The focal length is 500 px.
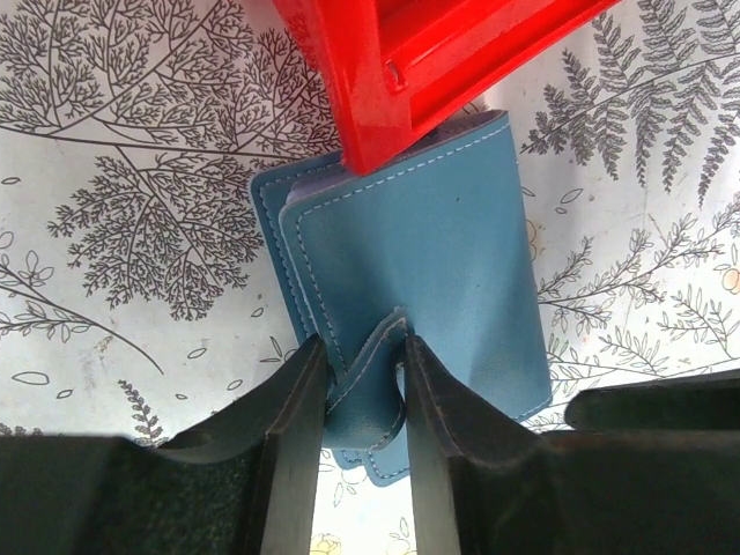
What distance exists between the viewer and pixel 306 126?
0.457 ft

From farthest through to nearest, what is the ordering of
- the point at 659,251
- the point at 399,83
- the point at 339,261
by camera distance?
the point at 659,251 > the point at 339,261 > the point at 399,83

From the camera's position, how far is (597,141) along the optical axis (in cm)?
16.8

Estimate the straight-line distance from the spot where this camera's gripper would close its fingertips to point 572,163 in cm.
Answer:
9.3

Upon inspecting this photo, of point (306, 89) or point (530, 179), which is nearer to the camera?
point (306, 89)

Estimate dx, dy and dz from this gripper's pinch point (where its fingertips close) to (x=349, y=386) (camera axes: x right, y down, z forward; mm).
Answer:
(-4, 9, -15)

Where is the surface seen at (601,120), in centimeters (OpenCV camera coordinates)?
(7.8, -5.3, 16.6)

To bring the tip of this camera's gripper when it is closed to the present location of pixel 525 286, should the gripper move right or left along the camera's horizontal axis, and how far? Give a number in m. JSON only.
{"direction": "right", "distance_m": 0.050}

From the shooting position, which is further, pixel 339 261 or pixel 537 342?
pixel 537 342

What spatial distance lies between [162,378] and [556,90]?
5.95 inches

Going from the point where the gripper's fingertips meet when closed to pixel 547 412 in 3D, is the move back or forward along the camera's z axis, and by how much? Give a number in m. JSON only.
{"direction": "forward", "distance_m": 0.045}

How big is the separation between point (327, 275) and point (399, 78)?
5.0 cm

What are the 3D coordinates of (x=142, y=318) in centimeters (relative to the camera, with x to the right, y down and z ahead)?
(-6.4, 1.2, 14.0)

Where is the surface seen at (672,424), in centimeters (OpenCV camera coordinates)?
(8.5, 4.2, 13.8)

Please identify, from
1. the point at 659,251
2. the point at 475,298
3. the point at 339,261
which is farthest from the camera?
the point at 659,251

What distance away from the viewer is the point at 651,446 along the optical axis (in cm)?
3.3

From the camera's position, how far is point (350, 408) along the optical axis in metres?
0.14

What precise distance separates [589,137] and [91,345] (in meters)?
0.17

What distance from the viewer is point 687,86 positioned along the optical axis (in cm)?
17.2

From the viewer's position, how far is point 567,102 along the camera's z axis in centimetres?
16.1

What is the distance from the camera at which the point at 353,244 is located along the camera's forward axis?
0.12 metres

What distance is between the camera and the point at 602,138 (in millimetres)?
168

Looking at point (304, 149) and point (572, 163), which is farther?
point (572, 163)

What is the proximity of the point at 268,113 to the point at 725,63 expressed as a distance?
0.16 meters

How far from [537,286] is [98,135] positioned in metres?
0.14

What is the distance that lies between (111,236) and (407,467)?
0.11m

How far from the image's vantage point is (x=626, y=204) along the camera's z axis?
178mm
